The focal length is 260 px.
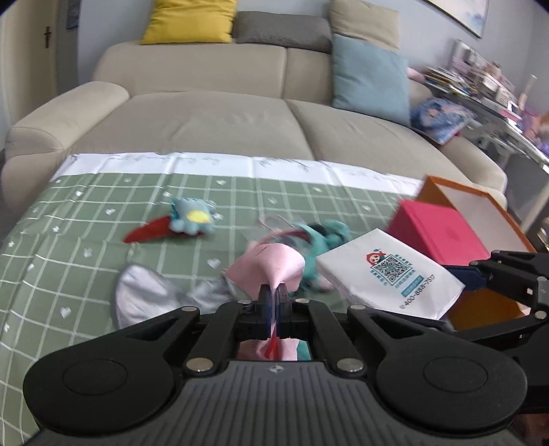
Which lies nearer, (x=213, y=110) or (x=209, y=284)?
(x=209, y=284)

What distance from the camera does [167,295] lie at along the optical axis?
10.28 inches

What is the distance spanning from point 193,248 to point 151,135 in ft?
1.382

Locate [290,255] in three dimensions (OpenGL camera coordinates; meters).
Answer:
(0.009, -0.016, -0.155)

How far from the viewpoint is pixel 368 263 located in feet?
0.516

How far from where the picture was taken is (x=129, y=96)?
923 millimetres

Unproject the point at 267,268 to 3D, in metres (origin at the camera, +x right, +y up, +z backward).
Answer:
(-0.005, -0.023, -0.147)

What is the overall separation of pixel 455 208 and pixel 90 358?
415mm

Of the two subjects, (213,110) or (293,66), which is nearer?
(213,110)

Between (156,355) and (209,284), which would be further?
(209,284)

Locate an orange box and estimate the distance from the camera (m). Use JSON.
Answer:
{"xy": [457, 195], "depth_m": 0.410}

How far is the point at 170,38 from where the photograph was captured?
84.2 cm

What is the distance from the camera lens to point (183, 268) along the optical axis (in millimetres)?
300

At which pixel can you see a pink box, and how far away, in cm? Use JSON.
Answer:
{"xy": [443, 233], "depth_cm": 25.1}

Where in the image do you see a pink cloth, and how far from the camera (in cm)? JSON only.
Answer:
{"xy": [270, 266], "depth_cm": 14.7}

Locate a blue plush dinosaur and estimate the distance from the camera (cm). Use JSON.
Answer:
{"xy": [191, 217], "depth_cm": 32.2}

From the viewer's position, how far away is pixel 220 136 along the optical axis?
60.6 centimetres

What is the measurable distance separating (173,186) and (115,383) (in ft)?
1.365

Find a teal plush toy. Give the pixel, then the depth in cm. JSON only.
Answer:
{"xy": [325, 233], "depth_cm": 31.7}

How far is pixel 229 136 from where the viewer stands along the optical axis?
0.611 m

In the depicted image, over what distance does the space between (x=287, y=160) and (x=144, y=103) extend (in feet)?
2.034

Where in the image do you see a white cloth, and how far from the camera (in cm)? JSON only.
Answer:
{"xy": [144, 298], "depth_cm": 23.5}

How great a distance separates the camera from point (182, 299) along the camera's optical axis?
0.268m
